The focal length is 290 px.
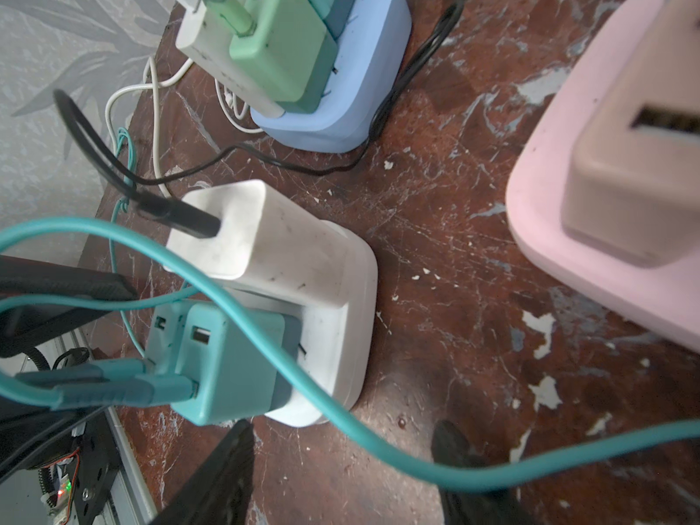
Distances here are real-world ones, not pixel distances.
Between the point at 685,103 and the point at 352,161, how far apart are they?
153 millimetres

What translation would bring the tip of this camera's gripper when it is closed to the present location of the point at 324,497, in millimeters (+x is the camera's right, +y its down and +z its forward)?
(-9, 64, 61)

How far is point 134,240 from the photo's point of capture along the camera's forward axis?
0.242 ft

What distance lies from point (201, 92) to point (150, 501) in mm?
378

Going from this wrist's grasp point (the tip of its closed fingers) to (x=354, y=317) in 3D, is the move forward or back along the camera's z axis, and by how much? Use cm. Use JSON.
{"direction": "forward", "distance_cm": 4.4}

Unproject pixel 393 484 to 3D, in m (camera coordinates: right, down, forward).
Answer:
(0.020, 0.096, 0.138)

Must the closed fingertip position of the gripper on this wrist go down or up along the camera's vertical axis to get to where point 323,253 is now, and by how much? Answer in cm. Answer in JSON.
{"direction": "up", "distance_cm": 5.4}

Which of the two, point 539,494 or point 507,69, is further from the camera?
point 507,69

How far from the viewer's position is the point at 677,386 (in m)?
0.099

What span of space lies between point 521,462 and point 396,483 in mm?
63

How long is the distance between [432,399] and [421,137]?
5.02 inches

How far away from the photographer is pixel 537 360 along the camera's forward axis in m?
0.119

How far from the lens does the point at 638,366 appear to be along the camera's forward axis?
0.104 m

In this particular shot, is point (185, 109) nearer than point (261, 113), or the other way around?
point (261, 113)

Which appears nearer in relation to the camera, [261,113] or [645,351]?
[645,351]

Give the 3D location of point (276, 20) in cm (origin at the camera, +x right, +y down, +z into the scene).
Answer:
(-3.4, -10.4, 13.5)

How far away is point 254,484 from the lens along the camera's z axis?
7.12 inches

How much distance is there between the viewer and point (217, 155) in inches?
11.01

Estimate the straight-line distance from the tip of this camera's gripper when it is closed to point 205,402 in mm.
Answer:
49

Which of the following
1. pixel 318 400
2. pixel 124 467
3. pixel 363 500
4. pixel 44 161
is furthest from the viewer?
pixel 44 161

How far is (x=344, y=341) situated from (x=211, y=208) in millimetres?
75

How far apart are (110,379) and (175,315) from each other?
0.030m

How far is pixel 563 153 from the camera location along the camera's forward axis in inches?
4.01

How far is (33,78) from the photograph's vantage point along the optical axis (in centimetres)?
41.9

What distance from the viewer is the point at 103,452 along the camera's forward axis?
0.272m

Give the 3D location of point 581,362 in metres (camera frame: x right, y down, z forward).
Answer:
(0.085, 0.034, 0.112)

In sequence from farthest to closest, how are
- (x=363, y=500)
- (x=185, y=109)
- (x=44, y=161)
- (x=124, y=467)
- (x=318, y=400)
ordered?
(x=44, y=161) > (x=185, y=109) > (x=124, y=467) > (x=363, y=500) > (x=318, y=400)
